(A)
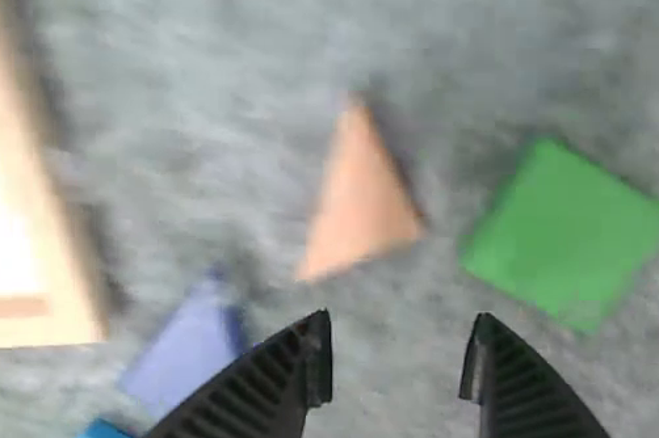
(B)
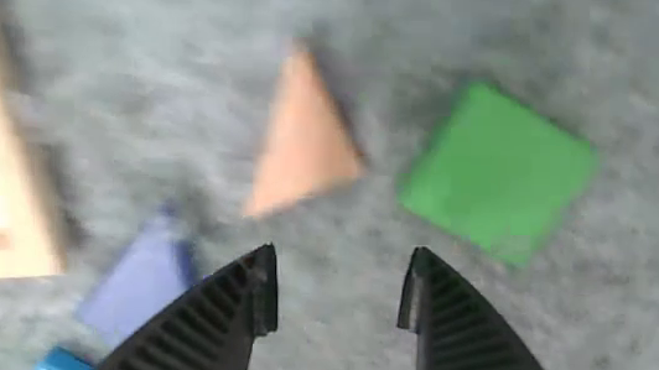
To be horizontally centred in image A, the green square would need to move left.
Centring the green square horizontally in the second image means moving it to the left.
